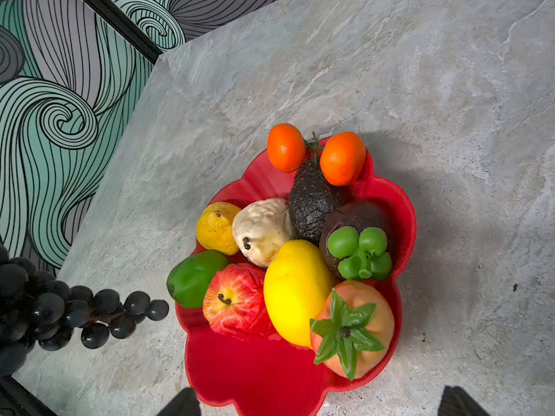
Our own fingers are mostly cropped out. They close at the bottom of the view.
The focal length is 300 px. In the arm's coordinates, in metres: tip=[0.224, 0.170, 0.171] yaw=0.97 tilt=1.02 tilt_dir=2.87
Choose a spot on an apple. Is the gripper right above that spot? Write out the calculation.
Apple: at (235, 308)
Where the gripper would land: (419, 401)
Offset right in the image ≈ -0.136 m
Offset up in the image ≈ 0.066 m
Image right, in the arm's axes = (cos(yaw), sin(yaw)) = (cos(0.97), sin(0.97)) = (0.565, 0.825)
Image up, in the arm's axes = (-sin(yaw), cos(yaw)) = (-0.825, 0.565)
Move = offset right · image right + offset up · image up = -0.136 · (0.565, 0.825) + 0.066 · (-0.825, 0.565) = (-0.131, -0.075) m
Goal = tip + move = (0.224, 0.170) + (-0.131, -0.075) = (0.093, 0.095) m
Distance to move = √((-0.131)² + (-0.075)²) = 0.151 m
Lined up (within 0.02 m)? 0.151 ≥ 0.02, so no
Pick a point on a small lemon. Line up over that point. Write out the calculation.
Small lemon: at (214, 235)
Where the gripper would land: (419, 401)
Offset right in the image ≈ -0.178 m
Offset up in the image ≈ 0.143 m
Image right, in the arm's axes = (cos(yaw), sin(yaw)) = (cos(0.97), sin(0.97)) = (0.565, 0.825)
Image up, in the arm's axes = (-sin(yaw), cos(yaw)) = (-0.825, 0.565)
Move = offset right · image right + offset up · image up = -0.178 · (0.565, 0.825) + 0.143 · (-0.825, 0.565) = (-0.219, -0.066) m
Goal = tip + move = (0.224, 0.170) + (-0.219, -0.066) = (0.005, 0.104) m
Distance to move = √((-0.219)² + (-0.066)²) = 0.229 m
Lined up before moving (within 0.02 m)? 0.229 ≥ 0.02, so no
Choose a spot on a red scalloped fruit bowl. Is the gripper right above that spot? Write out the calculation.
Red scalloped fruit bowl: at (262, 374)
Where the gripper would land: (419, 401)
Offset right in the image ≈ -0.133 m
Offset up in the image ≈ 0.019 m
Image right, in the arm's axes = (cos(yaw), sin(yaw)) = (cos(0.97), sin(0.97)) = (0.565, 0.825)
Image up, in the arm's axes = (-sin(yaw), cos(yaw)) = (-0.825, 0.565)
Move = offset right · image right + offset up · image up = -0.133 · (0.565, 0.825) + 0.019 · (-0.825, 0.565) = (-0.091, -0.099) m
Goal = tip + move = (0.224, 0.170) + (-0.091, -0.099) = (0.133, 0.071) m
Distance to move = √((-0.091)² + (-0.099)²) = 0.134 m
Lined up (within 0.02 m)? 0.134 ≥ 0.02, so no
